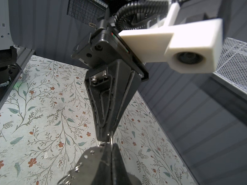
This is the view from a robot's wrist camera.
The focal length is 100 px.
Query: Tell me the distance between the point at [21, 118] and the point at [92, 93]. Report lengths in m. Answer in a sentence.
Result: I'd say 0.331 meters.
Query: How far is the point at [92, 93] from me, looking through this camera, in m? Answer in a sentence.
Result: The depth is 0.132 meters.
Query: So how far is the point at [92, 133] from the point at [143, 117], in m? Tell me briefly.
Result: Roughly 0.330 meters in a straight line.
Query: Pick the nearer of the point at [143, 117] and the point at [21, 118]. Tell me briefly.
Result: The point at [21, 118].
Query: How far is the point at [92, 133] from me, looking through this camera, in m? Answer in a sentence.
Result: The depth is 0.386 meters.
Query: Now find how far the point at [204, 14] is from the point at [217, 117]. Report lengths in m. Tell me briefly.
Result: Around 0.552 meters, point to point.
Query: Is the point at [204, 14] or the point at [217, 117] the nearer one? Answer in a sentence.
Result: It looks like the point at [204, 14] is nearer.
